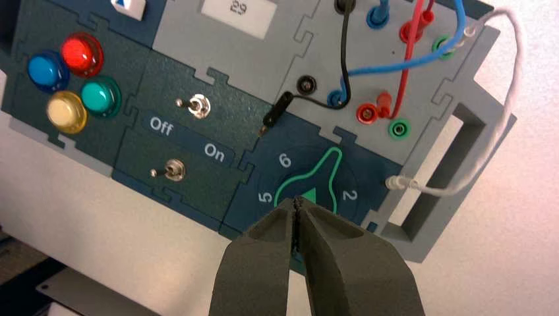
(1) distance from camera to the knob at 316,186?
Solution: The knob at 316,186 sits about 20.2cm away.
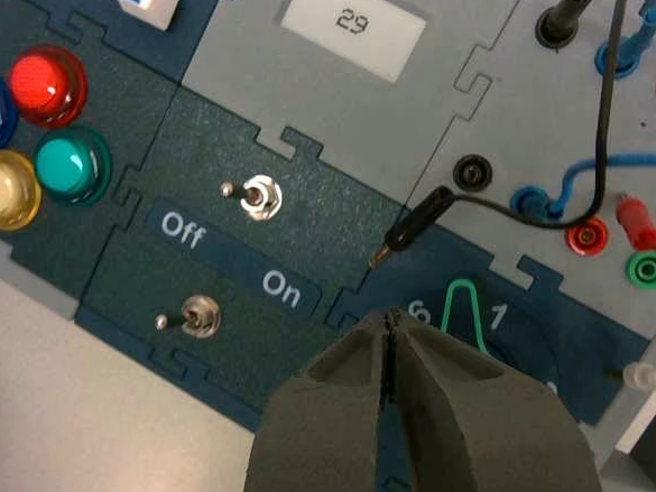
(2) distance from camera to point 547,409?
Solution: Point 547,409 sits about 7.5cm away.
